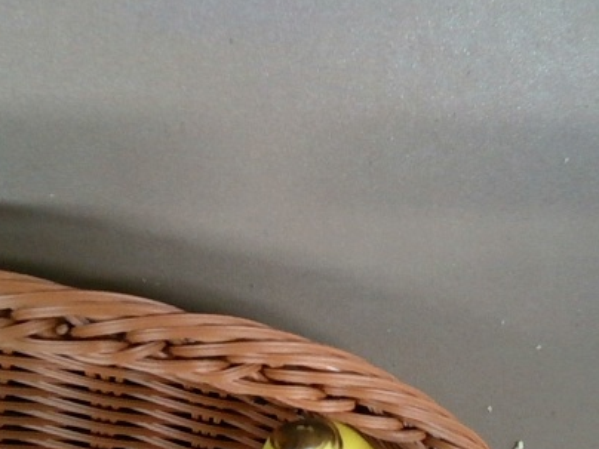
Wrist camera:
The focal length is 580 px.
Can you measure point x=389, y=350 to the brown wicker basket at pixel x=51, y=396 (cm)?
11.5 cm
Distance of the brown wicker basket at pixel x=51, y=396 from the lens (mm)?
About 189 mm from the camera.
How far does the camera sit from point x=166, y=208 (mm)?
I'd say 192 mm.
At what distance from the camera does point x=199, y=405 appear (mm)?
Looks like 190 mm.
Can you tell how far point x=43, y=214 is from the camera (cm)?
18.8 cm from the camera.
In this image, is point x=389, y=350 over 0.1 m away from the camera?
Yep.
